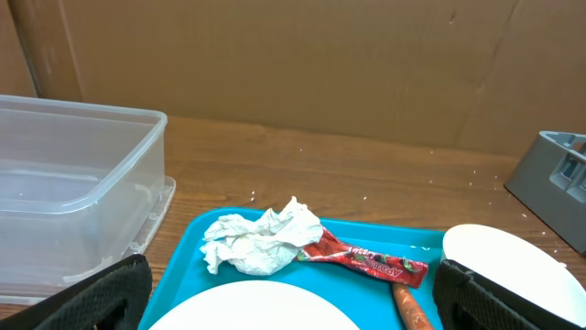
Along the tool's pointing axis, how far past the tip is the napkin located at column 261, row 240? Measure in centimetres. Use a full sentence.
Along the tool axis, the napkin located at column 261, row 240 sits beyond the tool tip by 14.7cm.
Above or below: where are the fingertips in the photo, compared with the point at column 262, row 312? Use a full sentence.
In the photo, the fingertips are above the point at column 262, row 312.
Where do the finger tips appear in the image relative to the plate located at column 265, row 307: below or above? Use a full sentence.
In the image, the finger tips are above the plate located at column 265, row 307.
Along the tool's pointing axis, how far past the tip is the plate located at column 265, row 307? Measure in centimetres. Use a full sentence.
Along the tool axis, the plate located at column 265, row 307 sits beyond the tool tip by 9.8cm.
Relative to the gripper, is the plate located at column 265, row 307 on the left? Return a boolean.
True
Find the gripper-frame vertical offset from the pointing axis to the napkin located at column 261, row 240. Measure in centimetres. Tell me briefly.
Go 11.1cm down.
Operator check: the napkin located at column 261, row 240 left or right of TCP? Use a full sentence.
Relative to the end effector, the napkin located at column 261, row 240 falls on the left.
